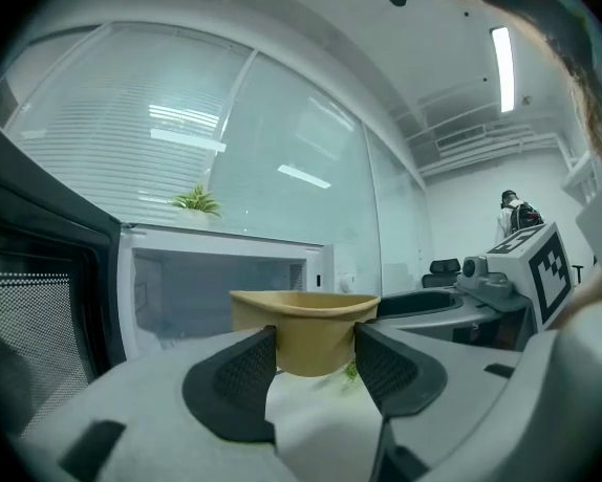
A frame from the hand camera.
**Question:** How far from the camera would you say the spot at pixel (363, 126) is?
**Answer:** 122.3 cm

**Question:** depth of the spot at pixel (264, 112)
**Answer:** 64.4 cm

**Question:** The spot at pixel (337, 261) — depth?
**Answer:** 30.8 cm

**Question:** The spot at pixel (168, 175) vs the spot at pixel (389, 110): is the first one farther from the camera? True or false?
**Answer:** False

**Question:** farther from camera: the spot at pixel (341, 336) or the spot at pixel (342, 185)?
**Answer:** The spot at pixel (342, 185)

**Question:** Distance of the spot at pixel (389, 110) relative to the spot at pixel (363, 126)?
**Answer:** 150.4 cm

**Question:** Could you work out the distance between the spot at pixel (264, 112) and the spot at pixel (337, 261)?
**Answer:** 78.3 cm

